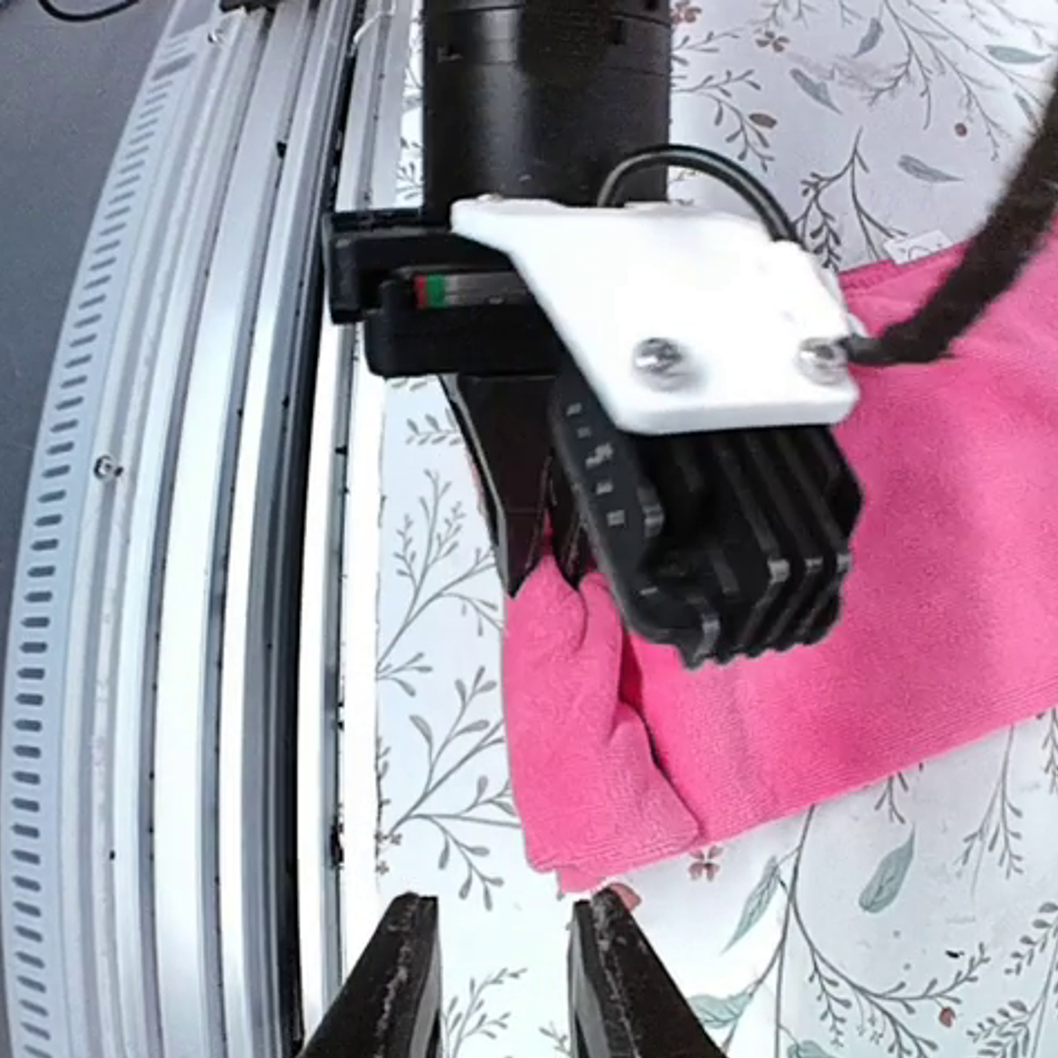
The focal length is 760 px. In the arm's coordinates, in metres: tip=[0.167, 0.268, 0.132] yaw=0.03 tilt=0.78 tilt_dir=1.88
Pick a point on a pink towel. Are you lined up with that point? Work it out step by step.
Pink towel: pixel (1030, 546)
Spot straight below the gripper: (595, 847)
Offset right in the picture ≈ 0.131 m
Offset up in the picture ≈ 0.071 m
Picture right, in the arm's axes = (cos(yaw), sin(yaw)) = (cos(0.03), sin(0.03)) = (1.000, 0.030)
Picture up, in the arm's axes = (-sin(yaw), cos(yaw)) = (-0.030, 1.000)
Move = offset right · picture right + offset up · picture up = 0.131 · (1.000, 0.030) + 0.071 · (-0.030, 1.000) = (0.129, 0.075) m
New position = tip + move = (0.167, 0.268) + (0.129, 0.075) = (0.296, 0.343) m
Distance to move = √(0.129² + 0.075²) = 0.149 m
Lined up (within 0.02 m)? 0.149 ≥ 0.02, so no
